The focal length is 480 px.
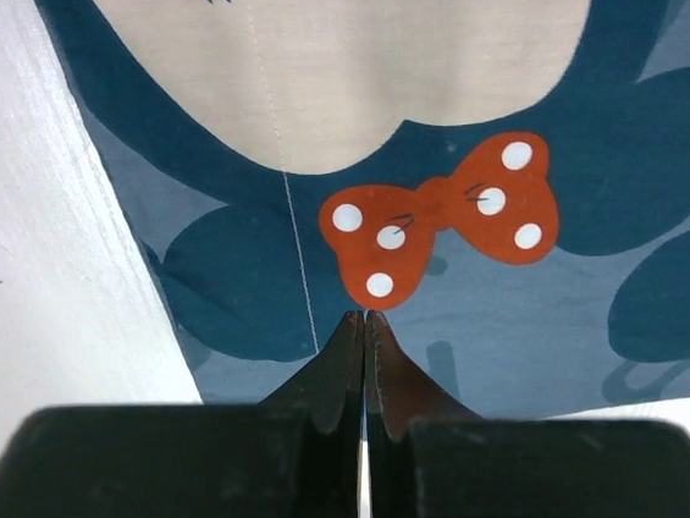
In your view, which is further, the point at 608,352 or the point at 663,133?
the point at 608,352

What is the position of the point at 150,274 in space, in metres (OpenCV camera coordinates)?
(-0.064, 0.005, 0.160)

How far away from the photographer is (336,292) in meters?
0.169

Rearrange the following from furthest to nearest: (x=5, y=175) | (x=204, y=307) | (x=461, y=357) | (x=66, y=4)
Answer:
(x=461, y=357)
(x=204, y=307)
(x=5, y=175)
(x=66, y=4)

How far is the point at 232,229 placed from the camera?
0.498ft

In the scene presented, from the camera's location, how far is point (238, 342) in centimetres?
17.9

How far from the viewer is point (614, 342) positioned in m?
0.194

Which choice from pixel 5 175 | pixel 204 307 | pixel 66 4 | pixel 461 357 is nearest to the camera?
pixel 66 4

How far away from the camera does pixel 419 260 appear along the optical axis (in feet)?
0.537

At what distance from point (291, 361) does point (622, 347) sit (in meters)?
0.138

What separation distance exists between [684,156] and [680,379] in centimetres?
11.8

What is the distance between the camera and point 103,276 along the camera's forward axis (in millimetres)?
159

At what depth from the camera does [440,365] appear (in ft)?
0.636

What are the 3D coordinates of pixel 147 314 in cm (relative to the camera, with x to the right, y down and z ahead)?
(-6.9, 2.0, 16.9)

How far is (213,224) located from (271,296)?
0.033 meters

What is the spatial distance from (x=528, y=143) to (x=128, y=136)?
0.378 feet

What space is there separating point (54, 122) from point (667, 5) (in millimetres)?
166

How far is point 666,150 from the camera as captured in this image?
0.146 metres

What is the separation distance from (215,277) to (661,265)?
162 millimetres

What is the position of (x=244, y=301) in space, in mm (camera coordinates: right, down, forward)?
(-35, 15, 168)

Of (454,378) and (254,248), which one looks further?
(454,378)

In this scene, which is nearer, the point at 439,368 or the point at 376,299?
the point at 376,299

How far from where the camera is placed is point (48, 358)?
0.583 feet
